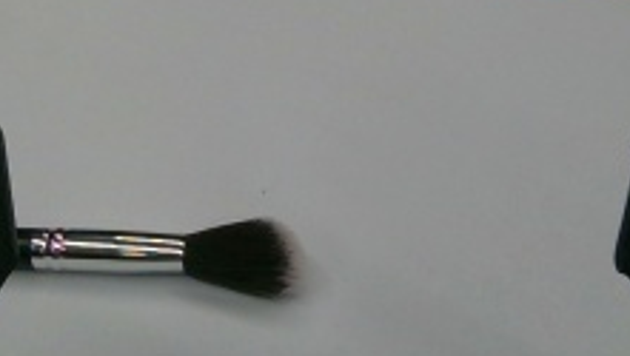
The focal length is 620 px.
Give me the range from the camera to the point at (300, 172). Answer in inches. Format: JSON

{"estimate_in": 9.0}

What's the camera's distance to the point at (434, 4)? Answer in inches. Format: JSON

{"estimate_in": 13.4}

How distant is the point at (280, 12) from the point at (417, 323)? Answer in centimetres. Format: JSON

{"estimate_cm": 19.0}

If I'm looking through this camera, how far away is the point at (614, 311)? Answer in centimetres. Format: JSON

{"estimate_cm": 19.9}

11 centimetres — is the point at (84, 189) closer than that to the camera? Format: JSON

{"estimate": false}

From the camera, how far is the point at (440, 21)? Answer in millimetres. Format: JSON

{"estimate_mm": 327}

